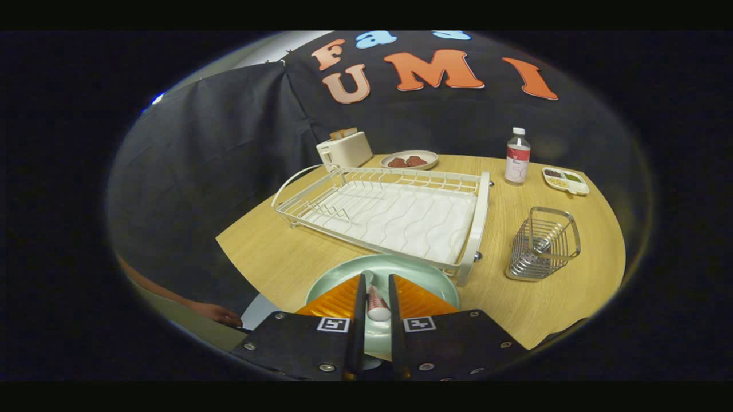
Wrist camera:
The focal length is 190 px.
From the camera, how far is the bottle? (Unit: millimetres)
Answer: approx. 309 millimeters
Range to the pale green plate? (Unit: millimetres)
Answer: approx. 236 millimeters
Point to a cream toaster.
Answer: [346, 148]
